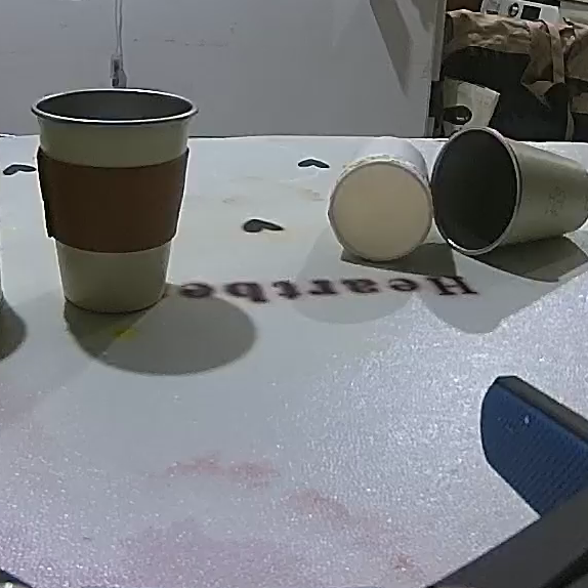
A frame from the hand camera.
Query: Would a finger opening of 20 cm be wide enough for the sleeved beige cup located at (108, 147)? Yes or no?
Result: Yes
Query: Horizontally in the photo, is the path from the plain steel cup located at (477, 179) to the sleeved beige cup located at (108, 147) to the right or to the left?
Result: Left
